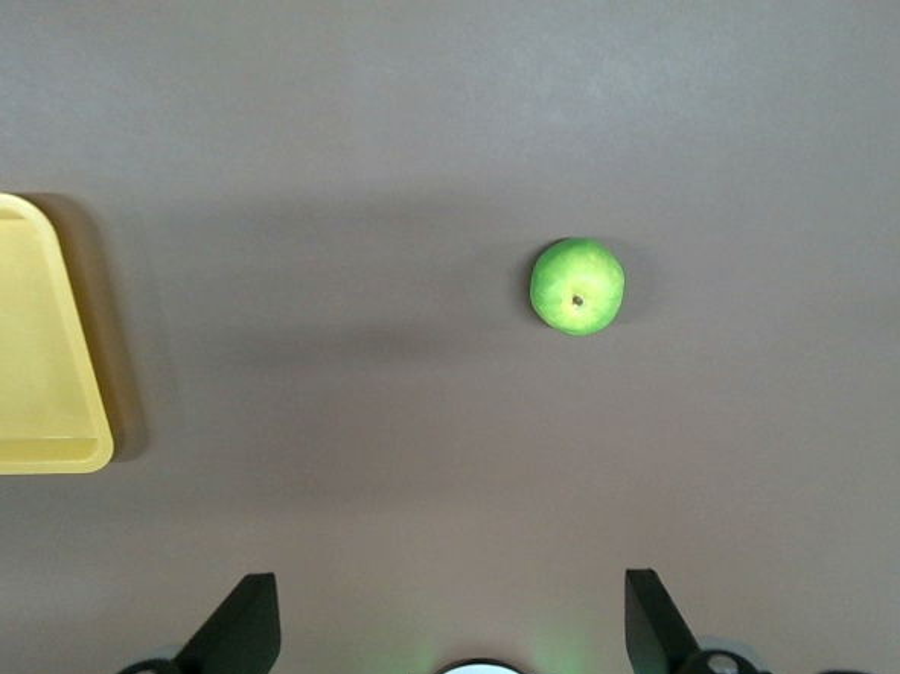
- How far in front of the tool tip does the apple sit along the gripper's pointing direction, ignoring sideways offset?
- 0.317 m
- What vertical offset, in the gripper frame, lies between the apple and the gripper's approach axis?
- up by 0.095 m
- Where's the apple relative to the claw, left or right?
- right
